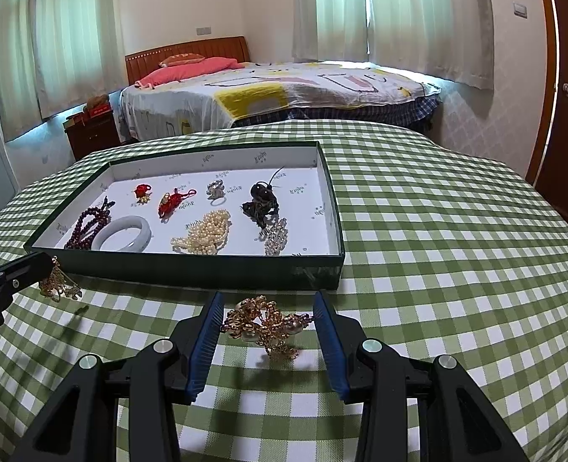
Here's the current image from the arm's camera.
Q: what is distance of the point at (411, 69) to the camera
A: 1.238 m
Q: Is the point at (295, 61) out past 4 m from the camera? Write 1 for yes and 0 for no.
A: 0
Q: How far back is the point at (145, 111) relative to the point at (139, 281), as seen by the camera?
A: 0.943 m
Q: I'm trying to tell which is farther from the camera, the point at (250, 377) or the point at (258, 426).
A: the point at (250, 377)
